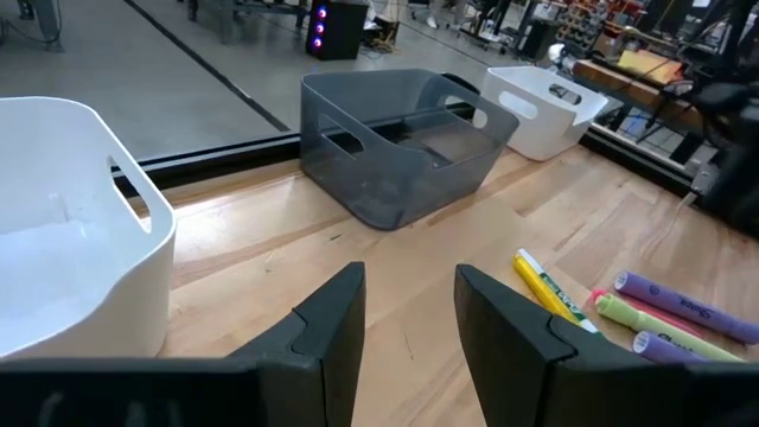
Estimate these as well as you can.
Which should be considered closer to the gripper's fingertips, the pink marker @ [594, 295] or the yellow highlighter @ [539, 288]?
yellow highlighter
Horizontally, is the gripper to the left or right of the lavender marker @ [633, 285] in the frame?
left
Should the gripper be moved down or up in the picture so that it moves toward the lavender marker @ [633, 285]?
down
